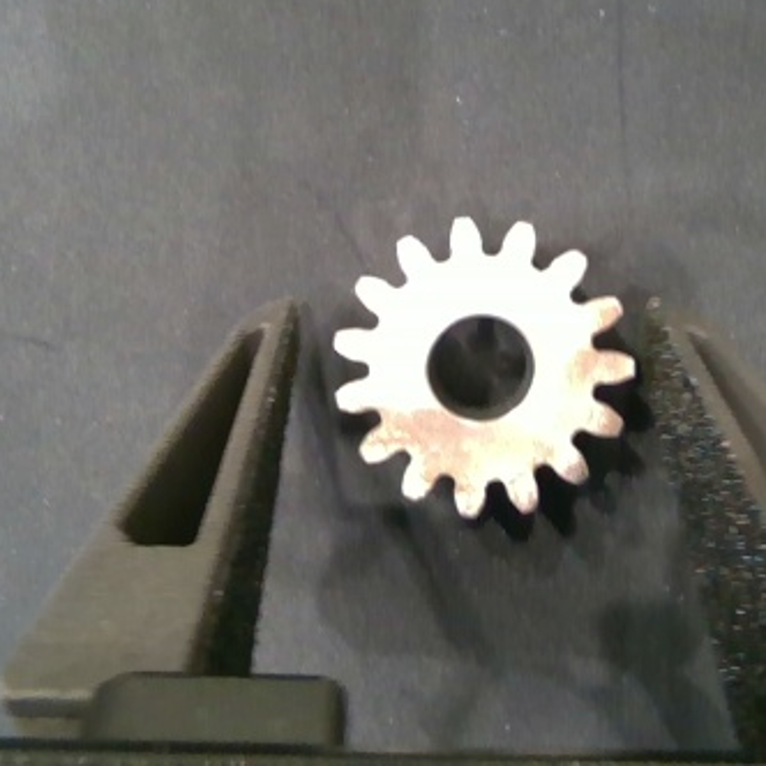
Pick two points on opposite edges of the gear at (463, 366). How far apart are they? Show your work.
True span: about 4.1 cm
Endpoints: (371, 370), (634, 359)
Apparent span = sqrt((634 - 371)^2 + (370 - 359)^2) = 263 px
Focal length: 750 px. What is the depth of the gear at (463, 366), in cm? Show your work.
Distance from the camera = focal length * true span / apparent span = 750 * 4.1 / 263 = 11.7 cm
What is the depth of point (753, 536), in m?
0.08
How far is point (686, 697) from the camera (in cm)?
13.1
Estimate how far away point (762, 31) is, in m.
0.12
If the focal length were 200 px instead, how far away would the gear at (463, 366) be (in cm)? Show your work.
Distance from the camera = focal length * true span / apparent span = 200 * 4.1 / 263 = 3.1 cm
